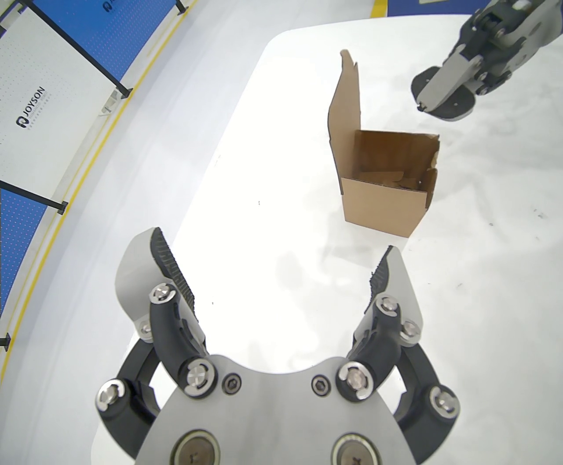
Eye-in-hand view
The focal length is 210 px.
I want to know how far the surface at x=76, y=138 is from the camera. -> I'd estimate 2.013 metres.
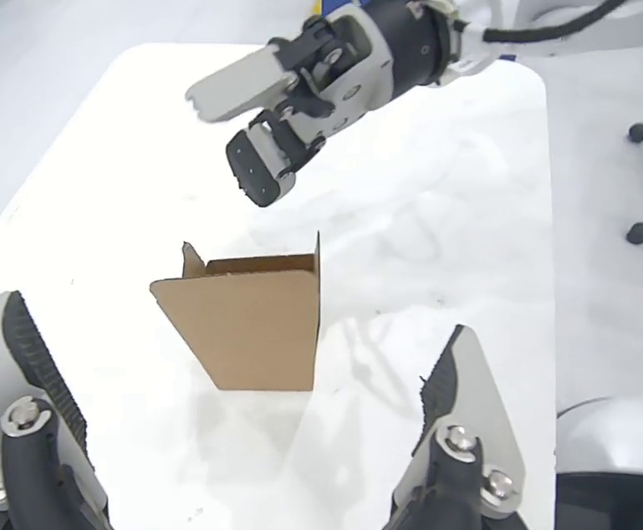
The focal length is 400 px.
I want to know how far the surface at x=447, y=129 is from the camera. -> I'd estimate 0.501 metres.
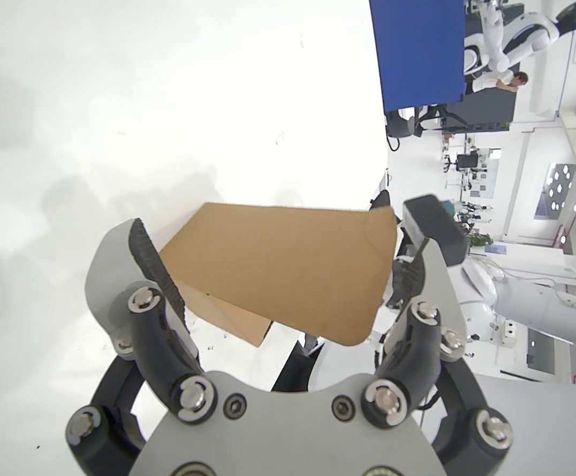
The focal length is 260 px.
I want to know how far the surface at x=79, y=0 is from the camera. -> I'd estimate 0.141 metres.
